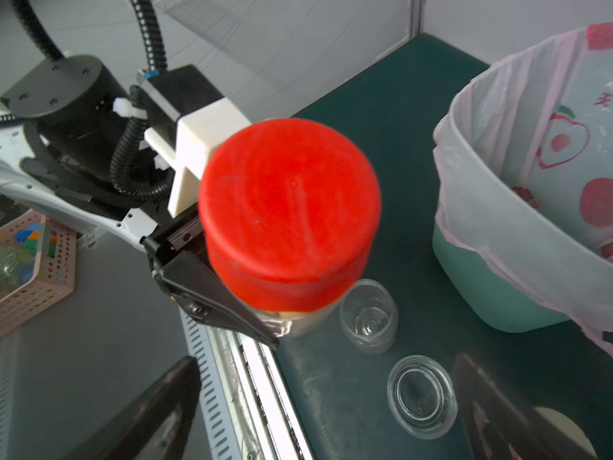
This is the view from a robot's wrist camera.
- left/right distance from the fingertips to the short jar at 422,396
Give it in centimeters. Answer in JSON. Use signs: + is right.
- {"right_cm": 13.3}
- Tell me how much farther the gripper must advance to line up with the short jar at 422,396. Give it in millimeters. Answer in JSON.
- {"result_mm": 157}
